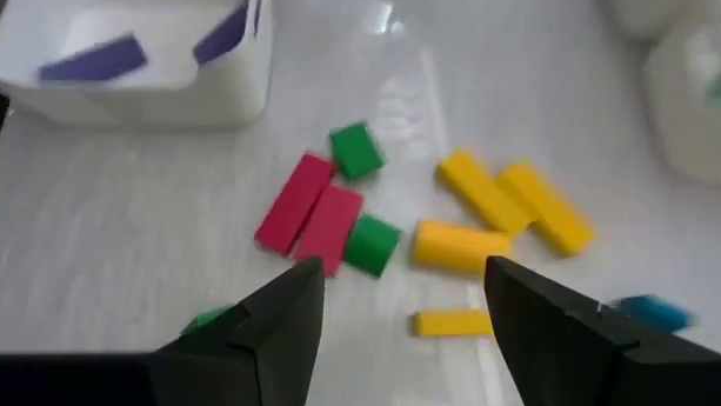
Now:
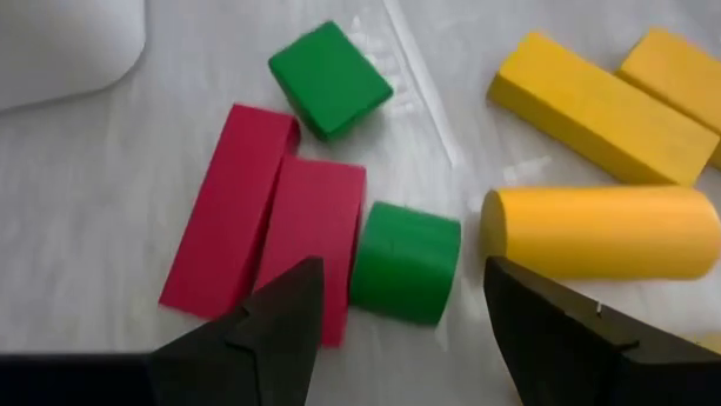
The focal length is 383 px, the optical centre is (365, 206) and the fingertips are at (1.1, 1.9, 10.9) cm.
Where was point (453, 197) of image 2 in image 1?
[403, 218]
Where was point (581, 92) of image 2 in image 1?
[477, 182]
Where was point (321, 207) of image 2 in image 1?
[338, 210]
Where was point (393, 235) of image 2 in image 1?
[369, 230]
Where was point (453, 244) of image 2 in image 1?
[395, 239]
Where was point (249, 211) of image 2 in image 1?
[303, 206]
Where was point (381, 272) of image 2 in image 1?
[360, 246]
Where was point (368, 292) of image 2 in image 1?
[352, 255]
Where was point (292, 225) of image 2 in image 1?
[323, 216]
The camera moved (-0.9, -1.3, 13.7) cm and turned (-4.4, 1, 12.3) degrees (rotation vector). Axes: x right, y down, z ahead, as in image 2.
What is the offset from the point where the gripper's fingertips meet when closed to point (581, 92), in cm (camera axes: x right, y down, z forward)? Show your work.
Match in image 1: (477, 182)
Lens distortion: small
With the camera's turn undone = (477, 182) rotated by (4.4, -1, -12.3) degrees = (460, 130)
Parallax in x = 460 - 581 = -121 px
Pixels from centre = 460 - 365 = 95 px
Depth = (focal length × move right - pixels from centre × move ahead) / parallax = (383 × (-0.9) - 95 × 13.7) / (-121) = (-344.7 - 1301.5) / (-121) = -1646.2 / (-121) = 13.6 cm
Right of the camera = (x - centre x) × depth / focal length = (581 - 365) × 13.6 / 383 = 7.7 cm
Down from the camera = (y - centre y) × depth / focal length = (92 - 206) × 13.6 / 383 = -4.0 cm
Offset = (right, down, depth) - fingertips = (7.7, -4.0, 13.6) - (1.1, 1.9, 10.9) = (6.6, -5.9, 2.7) cm
If I closed now, would that point be between the fingertips? no
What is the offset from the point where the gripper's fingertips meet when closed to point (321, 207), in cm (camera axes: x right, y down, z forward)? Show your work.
Match in image 1: (338, 210)
Lens distortion: small
With the camera's turn undone = (338, 210) rotated by (4.4, -1, -12.3) degrees = (330, 187)
Parallax in y = 187 - 207 = -20 px
Pixels from centre = 187 - 206 = -19 px
Depth = (focal length × move down - pixels from centre × move ahead) / parallax = (383 × (-1.3) - (-19) × 13.7) / (-20) = (-497.9 - (-260.3)) / (-20) = -237.6 / (-20) = 11.9 cm
Right of the camera = (x - centre x) × depth / focal length = (321 - 365) × 11.9 / 383 = -1.4 cm
Down from the camera = (y - centre y) × depth / focal length = (207 - 206) × 11.9 / 383 = 0.0 cm
Offset = (right, down, depth) - fingertips = (-1.4, 0.0, 11.9) - (1.1, 1.9, 10.9) = (-2.5, -1.9, 1.0) cm
If I closed now, would that point be between the fingertips? no
